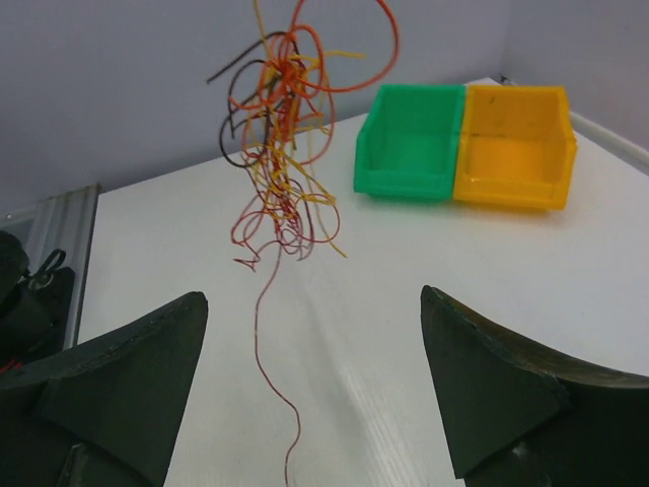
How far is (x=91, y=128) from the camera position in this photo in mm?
589

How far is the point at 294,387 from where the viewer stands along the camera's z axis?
36.6cm

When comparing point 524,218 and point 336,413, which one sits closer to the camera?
point 336,413

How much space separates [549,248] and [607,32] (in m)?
0.33

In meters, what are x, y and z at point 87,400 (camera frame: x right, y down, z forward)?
(-0.046, 0.029, 0.076)

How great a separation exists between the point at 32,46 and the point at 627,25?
29.80 inches

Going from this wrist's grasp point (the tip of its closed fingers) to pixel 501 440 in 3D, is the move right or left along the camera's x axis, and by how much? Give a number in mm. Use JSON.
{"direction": "right", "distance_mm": 41}

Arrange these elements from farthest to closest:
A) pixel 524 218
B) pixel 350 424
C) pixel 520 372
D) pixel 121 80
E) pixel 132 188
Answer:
pixel 132 188, pixel 121 80, pixel 524 218, pixel 350 424, pixel 520 372

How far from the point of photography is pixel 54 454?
0.219ft

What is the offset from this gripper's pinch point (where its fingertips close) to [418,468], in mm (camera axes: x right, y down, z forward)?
(76, 152, 157)

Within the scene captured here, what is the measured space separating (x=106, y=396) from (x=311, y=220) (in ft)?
1.45

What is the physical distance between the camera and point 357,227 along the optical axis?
497 mm

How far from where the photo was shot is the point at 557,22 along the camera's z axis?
0.60 meters

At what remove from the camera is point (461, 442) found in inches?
4.16

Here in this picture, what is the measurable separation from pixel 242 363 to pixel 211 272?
13.5 centimetres

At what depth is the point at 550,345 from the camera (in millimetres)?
359

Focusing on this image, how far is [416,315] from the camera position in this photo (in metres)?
0.40

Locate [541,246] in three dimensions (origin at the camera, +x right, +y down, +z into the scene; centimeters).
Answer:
(23.6, 0.0, 43.8)

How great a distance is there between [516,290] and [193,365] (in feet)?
1.18

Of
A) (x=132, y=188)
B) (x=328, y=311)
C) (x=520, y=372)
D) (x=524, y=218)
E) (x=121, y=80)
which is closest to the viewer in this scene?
(x=520, y=372)

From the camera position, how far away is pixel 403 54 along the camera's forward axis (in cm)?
66.6

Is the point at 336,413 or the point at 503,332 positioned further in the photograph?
the point at 336,413

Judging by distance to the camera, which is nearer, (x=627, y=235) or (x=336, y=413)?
(x=336, y=413)

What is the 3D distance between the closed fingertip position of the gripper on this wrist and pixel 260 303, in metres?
0.30

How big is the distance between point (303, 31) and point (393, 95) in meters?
0.17

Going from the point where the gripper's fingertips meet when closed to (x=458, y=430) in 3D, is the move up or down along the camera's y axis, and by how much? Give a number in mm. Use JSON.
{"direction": "down", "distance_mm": 30}

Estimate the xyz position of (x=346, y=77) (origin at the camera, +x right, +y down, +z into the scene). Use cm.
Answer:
(3.3, -27.9, 66.1)
